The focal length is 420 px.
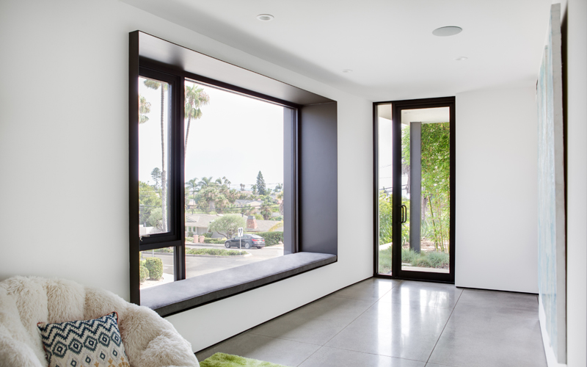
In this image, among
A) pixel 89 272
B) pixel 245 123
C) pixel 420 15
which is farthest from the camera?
pixel 245 123

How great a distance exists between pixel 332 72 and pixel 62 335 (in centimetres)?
352

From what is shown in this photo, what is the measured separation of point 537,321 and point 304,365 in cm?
246

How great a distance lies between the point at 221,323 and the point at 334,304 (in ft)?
5.22

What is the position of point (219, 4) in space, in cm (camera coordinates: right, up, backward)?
(-49, 118, -278)

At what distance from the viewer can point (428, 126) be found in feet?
19.1

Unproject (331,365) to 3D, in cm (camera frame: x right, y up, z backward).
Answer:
(27, -129, -298)

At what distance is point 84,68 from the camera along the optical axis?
2467 mm

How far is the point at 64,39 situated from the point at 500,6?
273 cm

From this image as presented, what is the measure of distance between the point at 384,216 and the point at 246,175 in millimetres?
2561

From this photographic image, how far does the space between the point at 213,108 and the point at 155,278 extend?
5.20 feet

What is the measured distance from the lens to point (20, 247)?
2.15 meters

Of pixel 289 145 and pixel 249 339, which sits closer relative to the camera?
pixel 249 339

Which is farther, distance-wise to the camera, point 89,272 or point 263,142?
point 263,142

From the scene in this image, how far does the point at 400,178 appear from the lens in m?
5.96

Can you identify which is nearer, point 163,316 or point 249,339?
point 163,316

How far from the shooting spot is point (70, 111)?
7.82 ft

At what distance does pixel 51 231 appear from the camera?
2.29 m

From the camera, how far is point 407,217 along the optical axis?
5.92m

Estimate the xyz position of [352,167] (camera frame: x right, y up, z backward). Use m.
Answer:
(0.78, 0.21, -5.53)

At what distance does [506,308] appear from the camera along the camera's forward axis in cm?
445

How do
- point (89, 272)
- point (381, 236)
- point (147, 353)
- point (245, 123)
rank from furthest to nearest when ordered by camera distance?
point (381, 236) > point (245, 123) > point (89, 272) > point (147, 353)

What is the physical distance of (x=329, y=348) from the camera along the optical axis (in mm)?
3303
